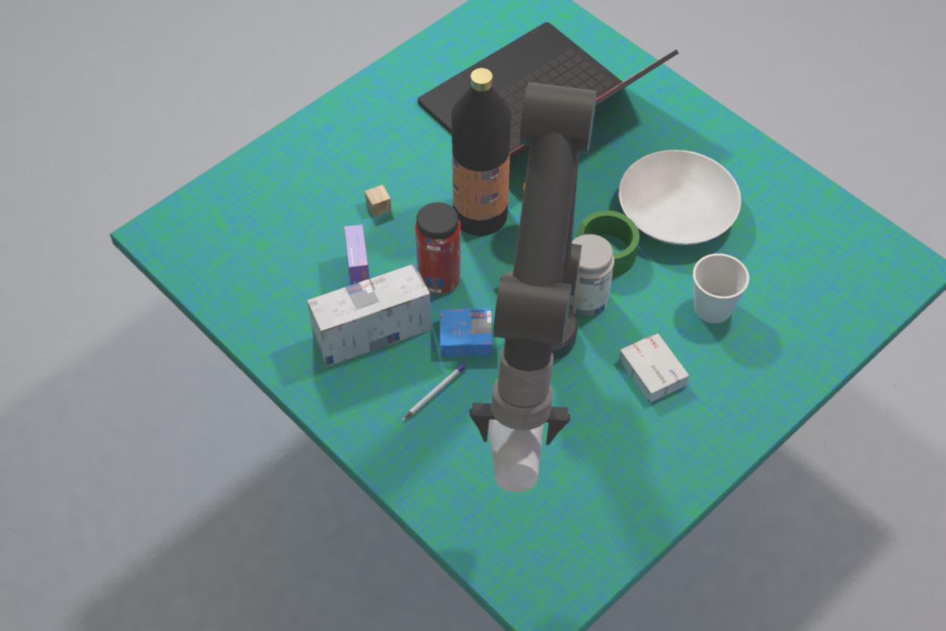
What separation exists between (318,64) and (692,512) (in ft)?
5.86

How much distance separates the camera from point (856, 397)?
9.064ft

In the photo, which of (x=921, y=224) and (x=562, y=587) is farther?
(x=921, y=224)

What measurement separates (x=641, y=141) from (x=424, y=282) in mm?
474

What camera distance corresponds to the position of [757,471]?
2666mm

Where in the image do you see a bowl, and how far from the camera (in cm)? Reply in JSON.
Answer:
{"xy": [680, 196], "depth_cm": 222.0}

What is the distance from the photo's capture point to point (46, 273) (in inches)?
115.69

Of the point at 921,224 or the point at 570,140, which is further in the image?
the point at 921,224

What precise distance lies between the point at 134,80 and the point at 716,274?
1744 millimetres

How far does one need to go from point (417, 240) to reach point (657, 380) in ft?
1.33

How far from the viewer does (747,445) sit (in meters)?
1.96

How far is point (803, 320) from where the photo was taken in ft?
6.84

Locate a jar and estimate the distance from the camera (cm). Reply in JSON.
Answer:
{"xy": [438, 247], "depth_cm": 200.9}

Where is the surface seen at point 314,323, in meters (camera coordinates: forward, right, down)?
(2.001, -0.231, 0.012)

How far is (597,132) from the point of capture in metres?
2.31

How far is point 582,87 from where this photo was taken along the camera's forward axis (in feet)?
7.70

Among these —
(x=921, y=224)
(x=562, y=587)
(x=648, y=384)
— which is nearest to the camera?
(x=562, y=587)

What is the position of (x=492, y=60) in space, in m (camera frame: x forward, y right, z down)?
(2.386, 0.034, -0.443)

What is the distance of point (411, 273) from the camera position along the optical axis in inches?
79.46
